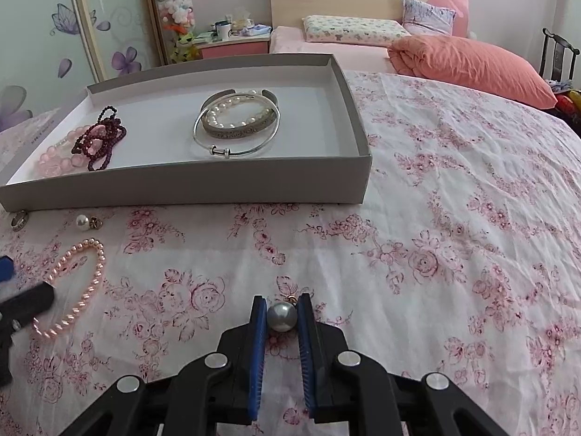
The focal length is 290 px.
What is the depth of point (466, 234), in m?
0.152
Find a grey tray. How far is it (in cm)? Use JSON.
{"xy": [189, 191], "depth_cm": 16.6}
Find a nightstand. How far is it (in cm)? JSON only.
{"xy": [231, 46], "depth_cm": 156.4}
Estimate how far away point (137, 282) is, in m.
0.143
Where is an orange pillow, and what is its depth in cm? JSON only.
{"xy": [470, 65], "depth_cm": 77.5}
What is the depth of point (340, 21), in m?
1.440
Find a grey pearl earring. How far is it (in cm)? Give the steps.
Location: (281, 316)
Edge pixels: (280, 301), (283, 332)
Apparent size = √((283 − 280)² + (332 − 301)²) = 31 px
True size ≈ 1.4 cm
Distance = focal length × true size / apparent size = 290 × 1.4 / 31 = 13.1 cm
